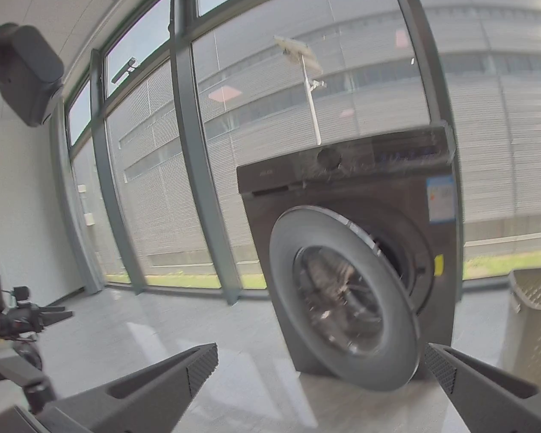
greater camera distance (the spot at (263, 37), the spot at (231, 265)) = The spot at (231, 265).
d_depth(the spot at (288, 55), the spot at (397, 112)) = 18 cm.
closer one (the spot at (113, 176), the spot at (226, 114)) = The spot at (226, 114).
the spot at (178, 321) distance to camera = 152 cm.
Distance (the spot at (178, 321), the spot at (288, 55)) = 188 cm.
